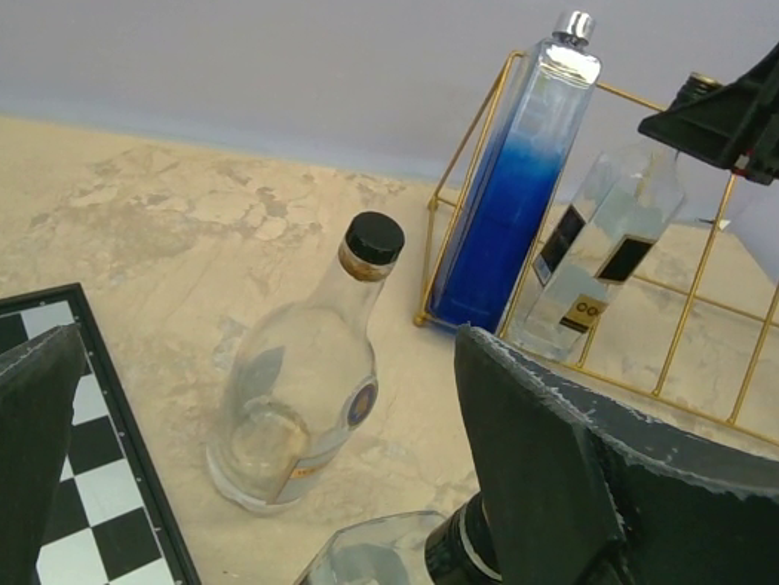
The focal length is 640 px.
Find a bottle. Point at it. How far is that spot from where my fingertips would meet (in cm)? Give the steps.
Where the fingertips would meet: at (267, 339), depth ≈ 14.8 cm
Bottle: at (303, 388), depth ≈ 36.0 cm
Forward = object depth − fingertip depth = 36.0 − 14.8 = 21.2 cm
Right of the fingertips ≈ 0.9 cm
Down from the fingertips ≈ 6.3 cm
Distance = √(forward² + right² + down²) = √(21.2² + 0.9² + 6.3²) = 22.1 cm
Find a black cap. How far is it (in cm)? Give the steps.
Location: (373, 236)
Opposite edges: (351, 226), (400, 250)
Apparent span = √((400 − 351)² + (250 − 226)²) = 55 px
Real span ≈ 2.7 cm
Depth = focal length × real span ÷ apparent span = 640 × 2.7 ÷ 55 = 31.4 cm
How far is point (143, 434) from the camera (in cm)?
47.3
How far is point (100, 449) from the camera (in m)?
0.436
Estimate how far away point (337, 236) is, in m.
0.682
